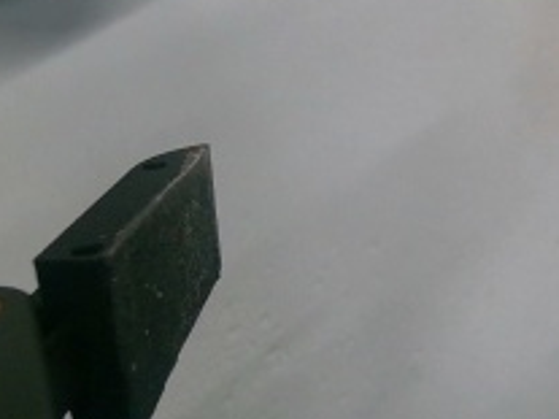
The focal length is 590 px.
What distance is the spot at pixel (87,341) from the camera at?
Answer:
Its depth is about 8 centimetres.
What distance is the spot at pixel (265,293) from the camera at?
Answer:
Its depth is about 17 centimetres.
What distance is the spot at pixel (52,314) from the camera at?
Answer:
Its depth is about 8 centimetres.
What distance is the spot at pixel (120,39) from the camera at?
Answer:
Its depth is about 20 centimetres.
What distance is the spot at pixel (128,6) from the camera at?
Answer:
Its depth is about 21 centimetres.
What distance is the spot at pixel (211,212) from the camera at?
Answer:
Its depth is about 11 centimetres.
